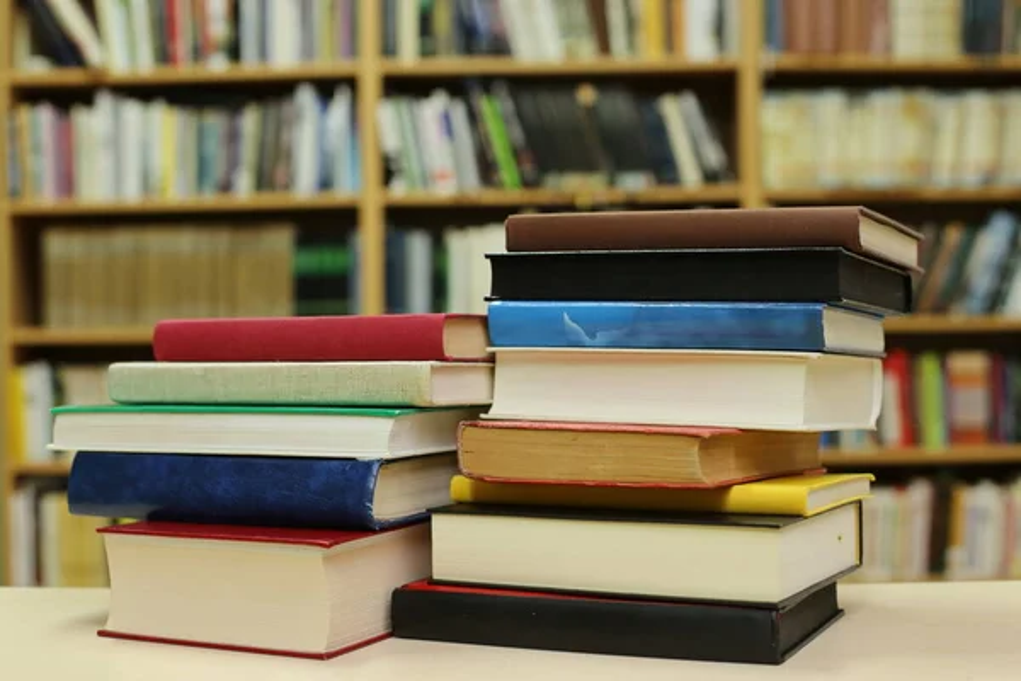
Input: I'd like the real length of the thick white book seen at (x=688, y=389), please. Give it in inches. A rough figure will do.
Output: 9
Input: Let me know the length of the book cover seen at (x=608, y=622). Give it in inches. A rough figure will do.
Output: 10
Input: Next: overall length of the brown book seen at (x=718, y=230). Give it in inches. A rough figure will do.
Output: 10
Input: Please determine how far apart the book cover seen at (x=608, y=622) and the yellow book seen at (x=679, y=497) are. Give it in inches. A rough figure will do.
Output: 3
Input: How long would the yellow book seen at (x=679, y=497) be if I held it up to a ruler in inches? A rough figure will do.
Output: 10
